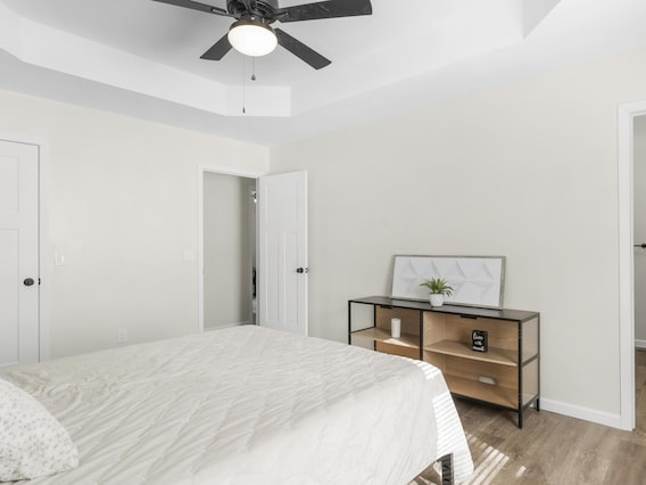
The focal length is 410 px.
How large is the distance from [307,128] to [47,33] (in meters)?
2.28

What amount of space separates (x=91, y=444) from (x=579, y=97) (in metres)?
3.34

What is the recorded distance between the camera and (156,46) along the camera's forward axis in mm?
3064

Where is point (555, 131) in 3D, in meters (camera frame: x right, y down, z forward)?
(1.65, -0.79, 2.97)

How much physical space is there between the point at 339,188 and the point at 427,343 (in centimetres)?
186

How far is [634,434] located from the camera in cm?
261

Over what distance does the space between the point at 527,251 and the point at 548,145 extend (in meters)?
0.77

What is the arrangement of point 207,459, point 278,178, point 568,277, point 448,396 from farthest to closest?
1. point 278,178
2. point 568,277
3. point 448,396
4. point 207,459

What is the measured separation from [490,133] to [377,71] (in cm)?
102

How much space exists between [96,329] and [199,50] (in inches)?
97.8

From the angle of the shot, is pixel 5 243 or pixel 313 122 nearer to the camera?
pixel 5 243

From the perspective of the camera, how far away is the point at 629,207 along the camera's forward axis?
268 cm

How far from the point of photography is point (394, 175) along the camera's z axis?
12.8 ft

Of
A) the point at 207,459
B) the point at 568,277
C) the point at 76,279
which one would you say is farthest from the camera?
the point at 76,279

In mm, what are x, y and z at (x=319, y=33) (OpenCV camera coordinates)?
(-29, -1476, 2933)

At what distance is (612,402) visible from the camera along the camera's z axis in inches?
108

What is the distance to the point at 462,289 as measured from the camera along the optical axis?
10.9 ft

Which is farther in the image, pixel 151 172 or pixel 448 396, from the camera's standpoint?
pixel 151 172

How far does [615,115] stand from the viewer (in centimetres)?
272

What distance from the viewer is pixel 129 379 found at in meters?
1.74

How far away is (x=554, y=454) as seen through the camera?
237 cm

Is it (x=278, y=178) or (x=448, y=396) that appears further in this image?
(x=278, y=178)

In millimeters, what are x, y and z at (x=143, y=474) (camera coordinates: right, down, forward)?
(-454, 587, 1047)
